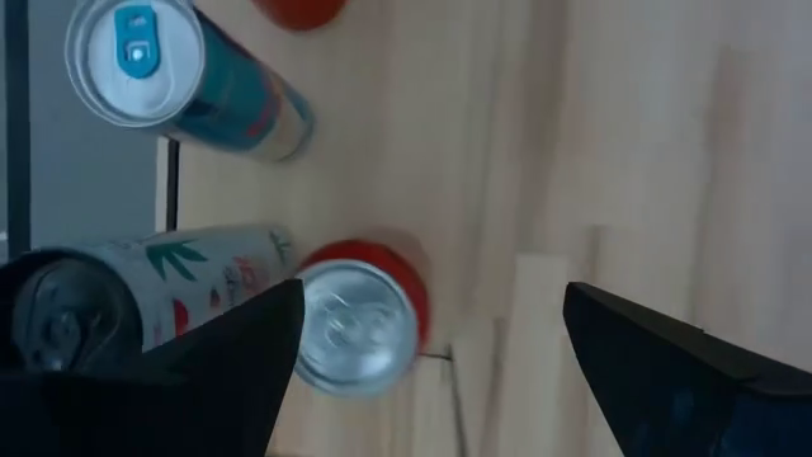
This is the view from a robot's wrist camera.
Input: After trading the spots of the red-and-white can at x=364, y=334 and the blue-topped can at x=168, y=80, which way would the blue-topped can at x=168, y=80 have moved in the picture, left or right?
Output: right
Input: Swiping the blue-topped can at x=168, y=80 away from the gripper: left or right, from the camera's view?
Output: left
